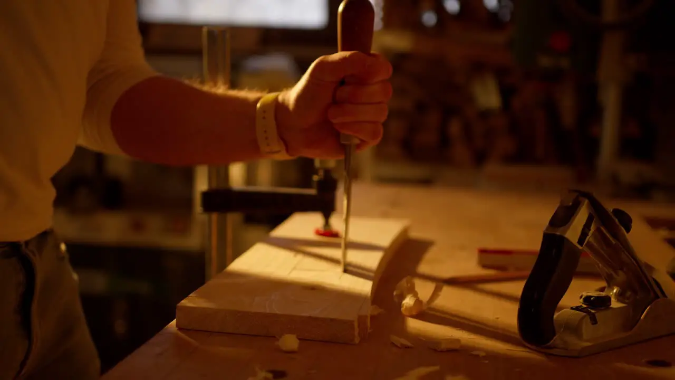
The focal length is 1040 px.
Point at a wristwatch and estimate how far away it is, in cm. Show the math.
Pixel: (269, 129)
Endpoints: (263, 96), (275, 159)
Size in the image = √((275 - 263)² + (159 - 96)²) = 64 px
Physical size ≈ 7.4 cm
Depth = focal length × physical size / size in the image = 1040 × 7.4 / 64 = 120.2 cm
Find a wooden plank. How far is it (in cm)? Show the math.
Pixel: (298, 282)
Endpoints: (176, 322), (407, 235)
Size in the image = √((407 - 176)² + (322 - 235)²) = 247 px
Physical size ≈ 25.2 cm
Depth = focal length × physical size / size in the image = 1040 × 25.2 / 247 = 106.1 cm
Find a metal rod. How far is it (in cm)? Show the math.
Pixel: (218, 174)
Endpoints: (216, 26), (218, 272)
Size in the image = √((218 - 216)² + (272 - 26)²) = 246 px
Physical size ≈ 31.4 cm
Depth = focal length × physical size / size in the image = 1040 × 31.4 / 246 = 132.7 cm
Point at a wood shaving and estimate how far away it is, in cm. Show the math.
Pixel: (419, 372)
Endpoints: (394, 379), (440, 367)
Size in the image = √((440 - 394)² + (379 - 367)²) = 48 px
Physical size ≈ 4.2 cm
Depth = focal length × physical size / size in the image = 1040 × 4.2 / 48 = 91.0 cm
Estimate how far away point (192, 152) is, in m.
1.24
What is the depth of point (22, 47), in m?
1.10
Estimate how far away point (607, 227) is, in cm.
98.3
